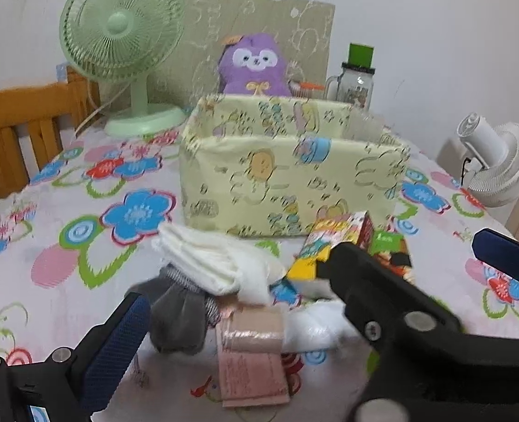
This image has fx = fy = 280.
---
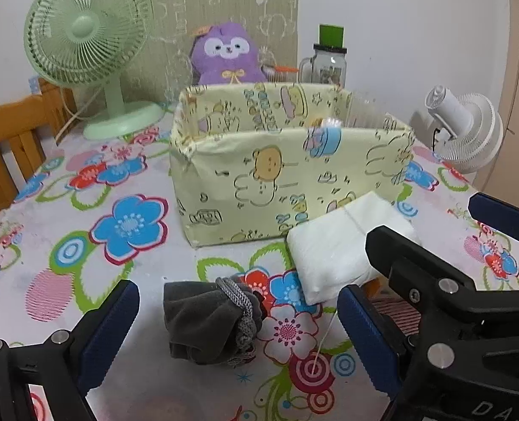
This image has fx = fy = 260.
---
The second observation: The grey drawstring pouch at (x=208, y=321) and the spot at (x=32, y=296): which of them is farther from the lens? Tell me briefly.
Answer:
Farther: the spot at (x=32, y=296)
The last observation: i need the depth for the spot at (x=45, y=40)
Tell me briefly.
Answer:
22.7 cm, roughly.
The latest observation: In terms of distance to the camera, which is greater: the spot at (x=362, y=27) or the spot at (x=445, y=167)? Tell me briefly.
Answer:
That's the spot at (x=362, y=27).
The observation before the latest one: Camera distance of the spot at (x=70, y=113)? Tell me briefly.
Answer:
The spot at (x=70, y=113) sits about 55.4 cm away.
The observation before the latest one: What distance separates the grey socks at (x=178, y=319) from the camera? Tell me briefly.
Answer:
15.5 cm or so.
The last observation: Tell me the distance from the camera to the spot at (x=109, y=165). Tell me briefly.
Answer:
About 32.4 cm.
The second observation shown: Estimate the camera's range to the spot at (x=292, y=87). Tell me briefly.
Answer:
28.5 cm, roughly.
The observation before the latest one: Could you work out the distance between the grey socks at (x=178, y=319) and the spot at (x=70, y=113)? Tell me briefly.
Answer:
About 65.0 cm.
